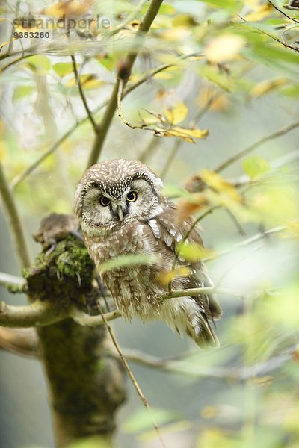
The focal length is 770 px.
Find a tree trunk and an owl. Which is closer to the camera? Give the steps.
Tree trunk: at (75, 347), depth ≈ 92.6 cm
Owl: at (149, 232), depth ≈ 81.3 cm
Depths: 81.3 < 92.6
Closer: owl
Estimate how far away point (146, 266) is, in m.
0.794
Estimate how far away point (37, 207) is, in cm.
122.7
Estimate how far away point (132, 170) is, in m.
0.811
